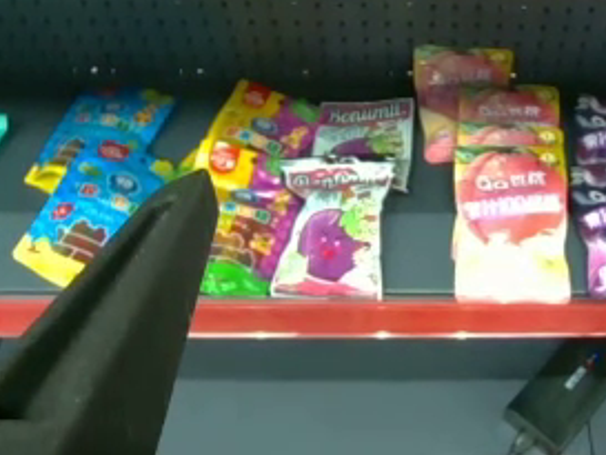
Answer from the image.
How far off is point (314, 172) from whoever took this picture, in cm? Just the number. Answer: 74.5
I want to know how far point (278, 327) is from the camera. (in cm) Just the number. Answer: 73.1
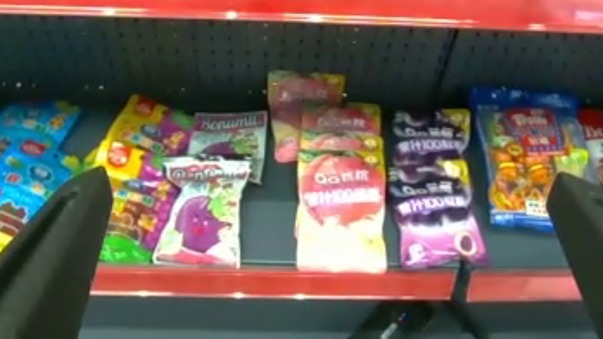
How far off is point (422, 218) from whoever took this picture, in cm? Just the number. Answer: 71.9
I want to know how far point (418, 19) is from the camera. (in cm) Just the number. Answer: 38.7
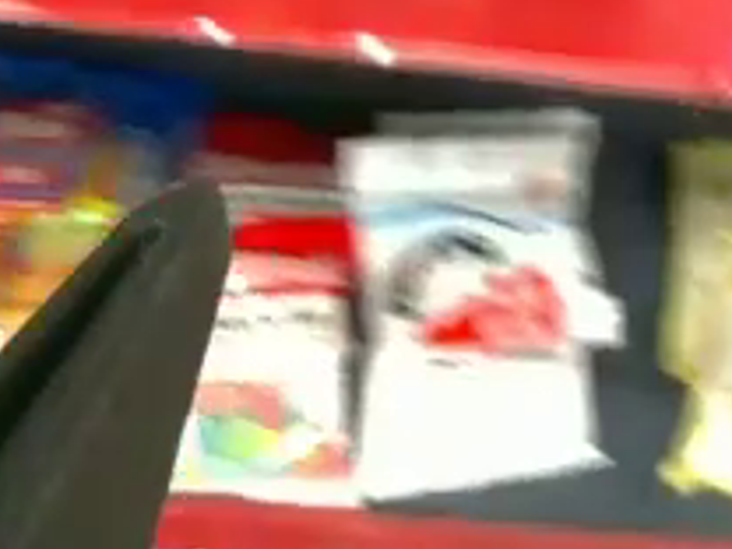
How far off is point (311, 374) from whoever took this picture, in cm? Just the number. Answer: 67.9
I want to know how far point (702, 181) is from the camera. (in cm) Just the number. Answer: 75.4
